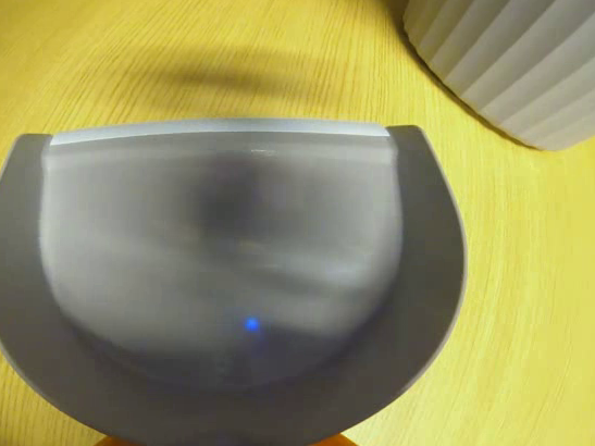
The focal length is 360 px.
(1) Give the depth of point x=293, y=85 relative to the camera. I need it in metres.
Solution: 0.200 metres from the camera.
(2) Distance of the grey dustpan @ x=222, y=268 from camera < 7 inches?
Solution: Yep.
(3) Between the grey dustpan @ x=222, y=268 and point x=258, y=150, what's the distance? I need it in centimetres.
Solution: roughly 6.2 centimetres
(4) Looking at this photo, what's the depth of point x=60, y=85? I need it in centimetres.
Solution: Point x=60, y=85 sits about 17.1 centimetres away.
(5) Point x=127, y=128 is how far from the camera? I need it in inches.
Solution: 5.6 inches.
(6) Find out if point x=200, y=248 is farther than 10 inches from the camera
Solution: Nope.
